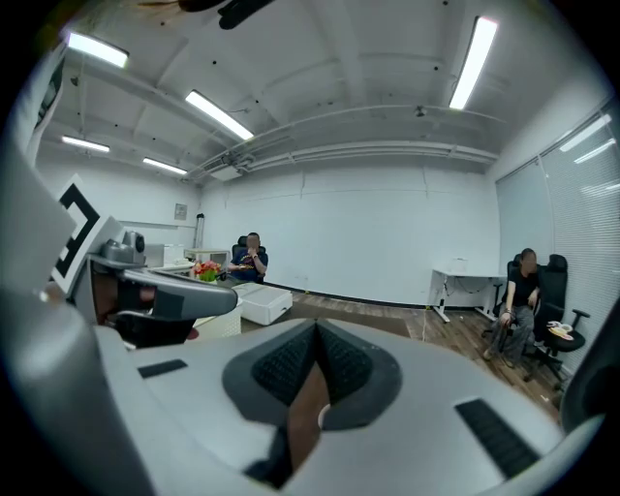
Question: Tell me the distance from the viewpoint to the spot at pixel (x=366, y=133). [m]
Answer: 2.31

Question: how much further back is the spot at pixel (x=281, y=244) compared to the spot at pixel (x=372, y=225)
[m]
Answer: 0.66

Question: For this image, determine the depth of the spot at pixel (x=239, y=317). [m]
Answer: 0.36

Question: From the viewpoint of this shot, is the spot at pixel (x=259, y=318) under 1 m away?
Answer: yes

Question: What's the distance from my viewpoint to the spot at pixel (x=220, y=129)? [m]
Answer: 2.16

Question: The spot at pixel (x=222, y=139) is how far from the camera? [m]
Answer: 2.46

